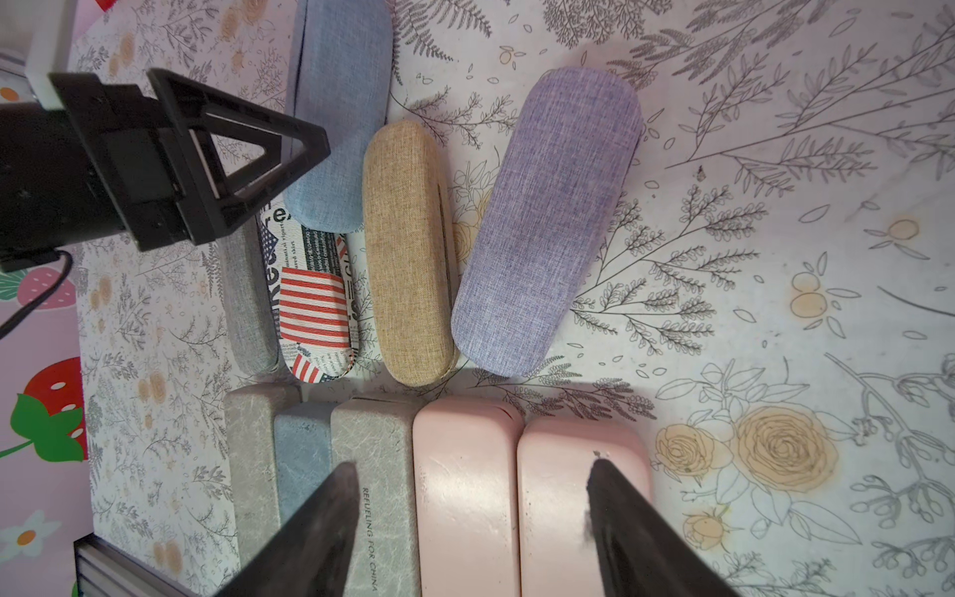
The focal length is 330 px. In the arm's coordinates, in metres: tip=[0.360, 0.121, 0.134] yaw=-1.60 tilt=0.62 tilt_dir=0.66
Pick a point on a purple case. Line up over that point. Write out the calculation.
Purple case: at (547, 222)
Going straight down, the gripper lands at: (558, 381)
Offset right in the image ≈ 0.000 m
Offset up in the image ≈ 0.087 m
Image right, in the arm's axes = (cos(yaw), sin(yaw)) = (cos(-1.60), sin(-1.60)) = (-0.029, -1.000)
Image up, in the arm's axes = (-sin(yaw), cos(yaw)) = (1.000, -0.029)
Move = offset right · image right + offset up · image up = 0.000 · (-0.029, -1.000) + 0.087 · (1.000, -0.029) = (0.087, -0.003) m
New position = tip + move = (0.360, 0.121) + (0.087, -0.003) = (0.447, 0.118) m
Length of the move = √(0.087² + (-0.003)²) = 0.087 m
Lined up already (within 0.02 m)? 0.087 ≥ 0.02, so no
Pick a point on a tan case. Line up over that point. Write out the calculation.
Tan case: at (408, 252)
Going straight down, the gripper lands at: (558, 381)
Offset right in the image ≈ -0.087 m
Offset up in the image ≈ 0.075 m
Image right, in the arm's axes = (cos(yaw), sin(yaw)) = (cos(-1.60), sin(-1.60)) = (-0.029, -1.000)
Image up, in the arm's axes = (-sin(yaw), cos(yaw)) = (1.000, -0.029)
Move = offset right · image right + offset up · image up = -0.087 · (-0.029, -1.000) + 0.075 · (1.000, -0.029) = (0.078, 0.085) m
New position = tip + move = (0.360, 0.121) + (0.078, 0.085) = (0.438, 0.206) m
Length of the move = √(0.078² + 0.085²) = 0.115 m
Lined up already (within 0.02 m)? 0.115 ≥ 0.02, so no
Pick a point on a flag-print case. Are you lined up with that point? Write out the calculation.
Flag-print case: at (315, 310)
Going straight down, the gripper lands at: (558, 381)
Offset right in the image ≈ -0.176 m
Offset up in the image ≈ 0.040 m
Image right, in the arm's axes = (cos(yaw), sin(yaw)) = (cos(-1.60), sin(-1.60)) = (-0.029, -1.000)
Image up, in the arm's axes = (-sin(yaw), cos(yaw)) = (1.000, -0.029)
Move = offset right · image right + offset up · image up = -0.176 · (-0.029, -1.000) + 0.040 · (1.000, -0.029) = (0.045, 0.175) m
New position = tip + move = (0.360, 0.121) + (0.045, 0.175) = (0.405, 0.296) m
Length of the move = √(0.045² + 0.175²) = 0.181 m
Lined up (within 0.02 m)? 0.181 ≥ 0.02, so no
